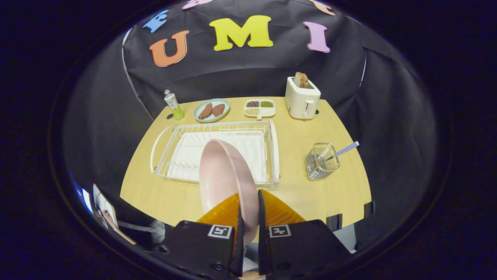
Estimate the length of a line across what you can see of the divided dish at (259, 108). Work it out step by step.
Physical size ≈ 16.4 cm
Edges: (244, 109), (275, 109)
Size in the image = 275 - 244 = 31 px
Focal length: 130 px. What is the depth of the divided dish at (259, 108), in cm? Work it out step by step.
Distance = focal length · physical size / size in the image = 130 · 16.4 / 31 = 68.8 cm
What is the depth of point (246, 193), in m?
0.103
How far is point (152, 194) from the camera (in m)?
0.335
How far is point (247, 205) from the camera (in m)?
0.096
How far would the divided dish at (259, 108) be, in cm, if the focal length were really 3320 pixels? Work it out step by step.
Distance = focal length · physical size / size in the image = 3320 · 16.4 / 31 = 1756.4 cm
